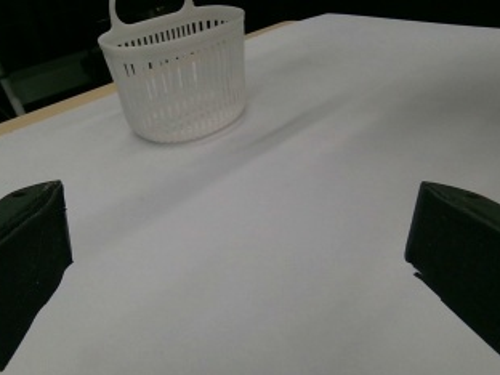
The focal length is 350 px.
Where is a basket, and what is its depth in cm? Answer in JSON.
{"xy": [173, 53], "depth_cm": 28.4}
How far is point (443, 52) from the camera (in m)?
0.458
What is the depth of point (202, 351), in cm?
17.1
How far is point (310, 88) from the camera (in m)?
0.407
